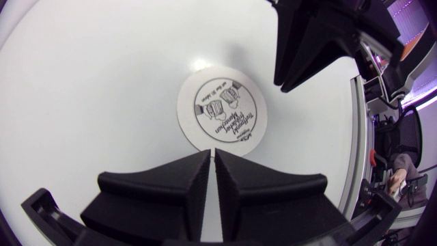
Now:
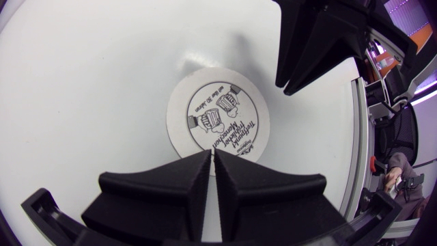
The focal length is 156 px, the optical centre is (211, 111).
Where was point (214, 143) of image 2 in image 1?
[217, 129]
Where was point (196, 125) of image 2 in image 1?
[202, 112]
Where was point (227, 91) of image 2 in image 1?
[229, 86]
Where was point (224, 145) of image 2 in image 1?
[225, 131]
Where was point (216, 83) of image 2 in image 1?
[220, 78]
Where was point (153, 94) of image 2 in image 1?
[166, 86]
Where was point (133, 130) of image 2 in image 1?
[147, 114]
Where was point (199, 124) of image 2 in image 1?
[204, 112]
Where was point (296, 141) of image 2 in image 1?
[293, 134]
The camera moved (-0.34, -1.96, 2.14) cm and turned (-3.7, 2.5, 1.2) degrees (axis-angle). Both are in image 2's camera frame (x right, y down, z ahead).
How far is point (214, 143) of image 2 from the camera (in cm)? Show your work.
Match in image 1: (217, 129)
Lens distortion: small
Without the rotation = (217, 129) rotated by (3.7, -2.5, -1.2) degrees = (210, 119)
Shift in y = 119 − 143 = -24 px
Pixels from centre = 119 − 111 = 8 px
Depth = (focal length × move down − pixels from centre × move ahead) ÷ shift = (156 × (-1.96) − 8 × 2.14) ÷ (-24) = (-305.76 − 17.12) ÷ (-24) = -322.88 ÷ (-24) = 13.5 cm
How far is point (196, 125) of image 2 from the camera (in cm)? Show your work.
Match in image 1: (202, 112)
Lens distortion: small
Without the rotation = (202, 112) rotated by (3.7, -2.5, -1.2) degrees = (195, 102)
Shift in y = 102 − 125 = -23 px
Pixels from centre = 102 − 111 = -9 px
Depth = (focal length × move down − pixels from centre × move ahead) ÷ shift = (156 × (-1.96) − (-9) × 2.14) ÷ (-23) = (-305.76 − (-19.26)) ÷ (-23) = -286.5 ÷ (-23) = 12.5 cm
